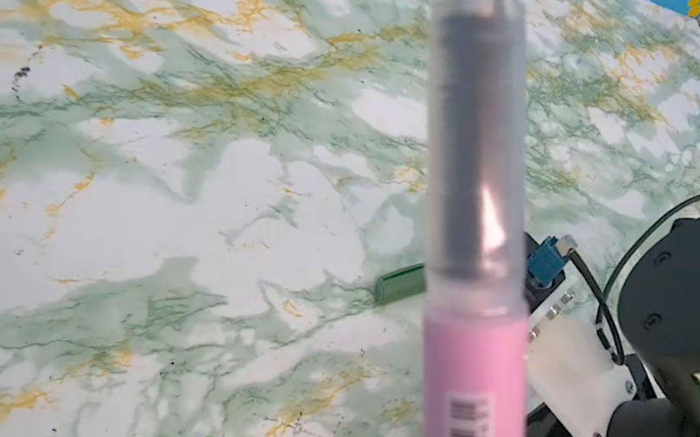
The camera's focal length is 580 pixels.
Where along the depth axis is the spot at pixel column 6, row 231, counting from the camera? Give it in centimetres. 30.2
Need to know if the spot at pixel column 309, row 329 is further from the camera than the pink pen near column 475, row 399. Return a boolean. true
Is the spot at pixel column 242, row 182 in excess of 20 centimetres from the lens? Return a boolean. true
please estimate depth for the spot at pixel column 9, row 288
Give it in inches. 11.5
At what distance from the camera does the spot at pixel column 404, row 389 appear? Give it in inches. 13.2
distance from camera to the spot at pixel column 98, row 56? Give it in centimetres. 36.5
